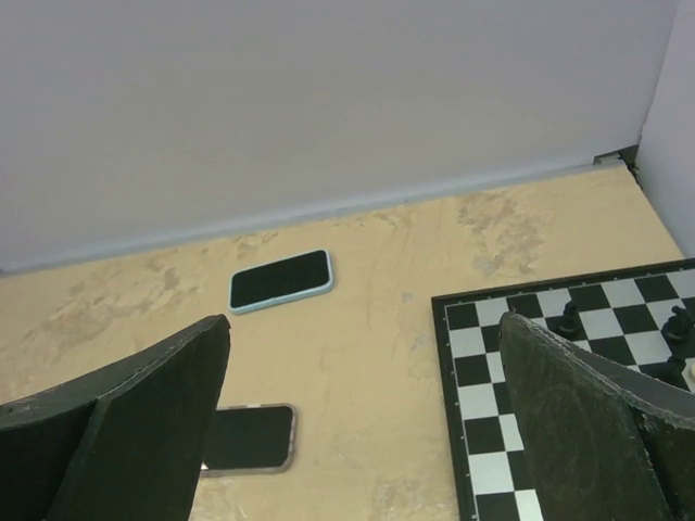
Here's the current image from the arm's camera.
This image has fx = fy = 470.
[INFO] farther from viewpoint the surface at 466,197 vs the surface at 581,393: surface at 466,197
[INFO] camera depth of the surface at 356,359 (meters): 0.57
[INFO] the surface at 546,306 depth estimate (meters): 0.53
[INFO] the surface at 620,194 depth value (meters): 0.63
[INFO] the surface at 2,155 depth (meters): 0.71
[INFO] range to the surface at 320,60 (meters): 0.60
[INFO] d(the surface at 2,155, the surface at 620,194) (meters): 0.89
